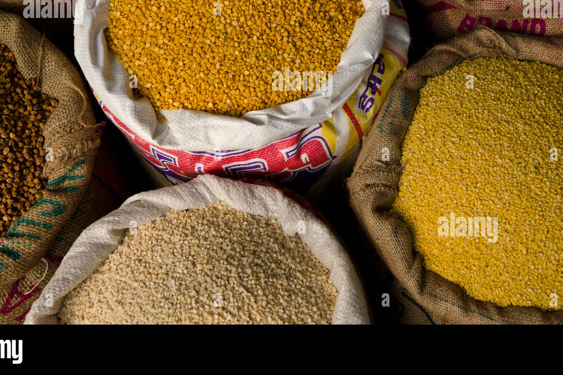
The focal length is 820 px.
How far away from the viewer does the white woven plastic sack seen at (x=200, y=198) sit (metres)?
1.167 m
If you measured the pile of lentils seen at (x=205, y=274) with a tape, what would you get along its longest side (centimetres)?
35.3 cm
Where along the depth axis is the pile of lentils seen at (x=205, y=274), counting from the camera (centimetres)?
107.9 cm
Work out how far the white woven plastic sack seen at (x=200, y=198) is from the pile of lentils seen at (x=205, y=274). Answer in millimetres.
128 mm
